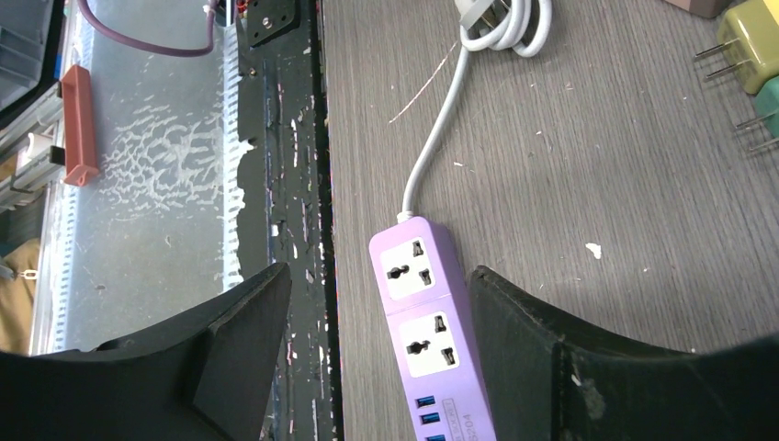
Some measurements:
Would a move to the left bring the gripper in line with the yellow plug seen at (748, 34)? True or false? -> false
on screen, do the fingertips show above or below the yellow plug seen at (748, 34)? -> below
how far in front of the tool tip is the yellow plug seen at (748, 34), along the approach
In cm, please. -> ~10.8 cm
